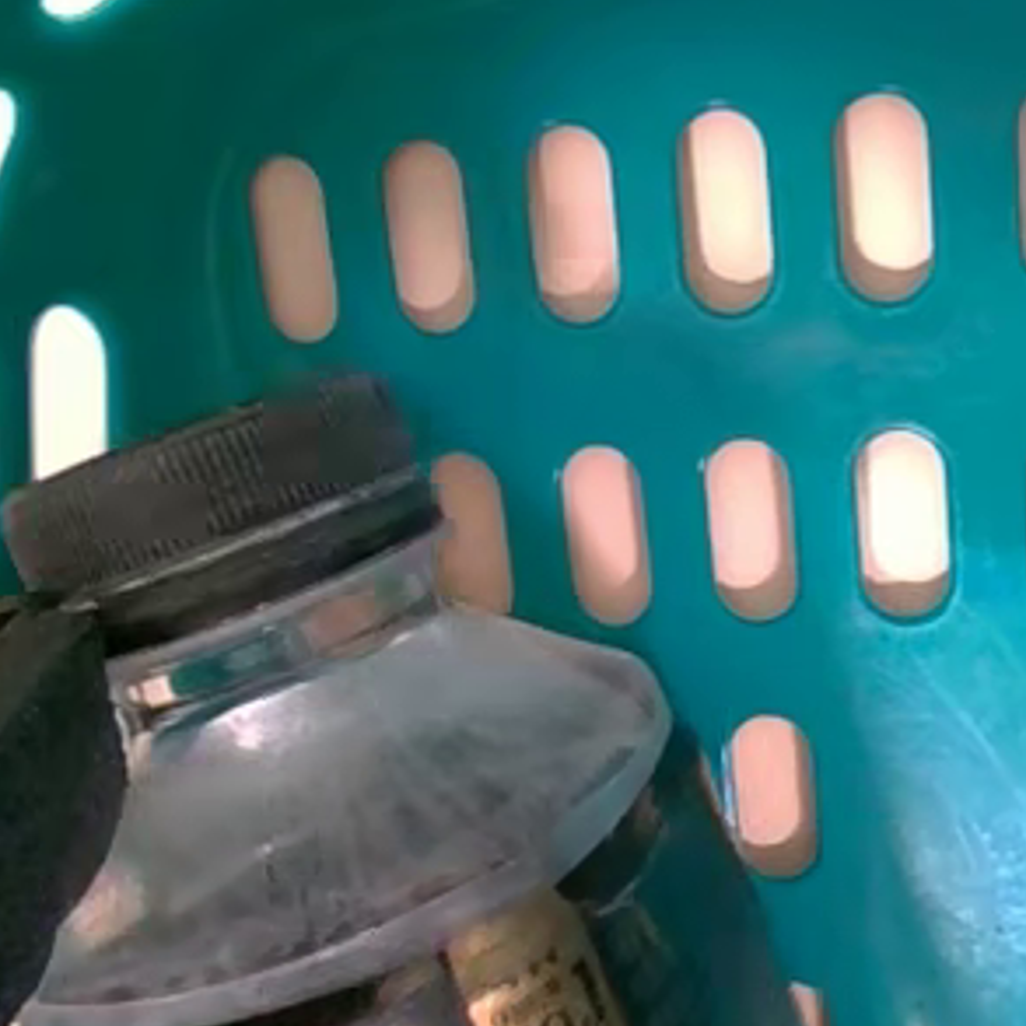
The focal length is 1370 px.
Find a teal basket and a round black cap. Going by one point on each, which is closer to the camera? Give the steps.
Teal basket: pixel (933, 187), depth ≈ 15.2 cm
Round black cap: pixel (145, 505), depth ≈ 12.0 cm
Compare the depths: 12.0 < 15.2
Answer: round black cap
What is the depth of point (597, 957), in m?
0.12
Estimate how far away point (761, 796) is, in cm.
17.3
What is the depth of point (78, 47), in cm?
13.6
